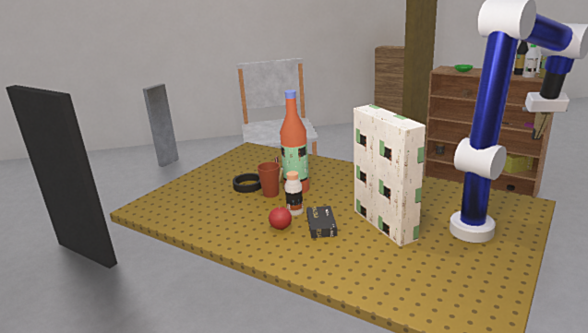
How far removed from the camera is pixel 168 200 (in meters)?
1.309

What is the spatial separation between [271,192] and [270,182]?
0.116 ft

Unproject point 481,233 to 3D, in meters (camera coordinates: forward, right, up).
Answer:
(0.996, 0.430, -0.154)

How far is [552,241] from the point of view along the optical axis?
2.254 metres

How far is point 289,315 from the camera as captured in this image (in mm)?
1898

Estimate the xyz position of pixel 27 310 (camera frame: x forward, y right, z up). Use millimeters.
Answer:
(2043, -1232, -667)

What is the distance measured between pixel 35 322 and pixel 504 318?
6.479ft

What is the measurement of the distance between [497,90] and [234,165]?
2.930 ft

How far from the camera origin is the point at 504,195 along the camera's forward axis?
1.207 meters

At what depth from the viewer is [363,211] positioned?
3.743 feet

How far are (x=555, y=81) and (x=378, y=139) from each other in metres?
0.465

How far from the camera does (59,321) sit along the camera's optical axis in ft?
6.432

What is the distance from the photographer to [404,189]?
96.0 centimetres

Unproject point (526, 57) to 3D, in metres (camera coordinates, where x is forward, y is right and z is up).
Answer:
(2.400, 1.284, 0.600)

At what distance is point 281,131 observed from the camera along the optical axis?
48.62 inches

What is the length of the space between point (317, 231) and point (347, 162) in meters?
0.462

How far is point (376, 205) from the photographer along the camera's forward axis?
1074 mm

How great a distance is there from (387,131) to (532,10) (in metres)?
0.364
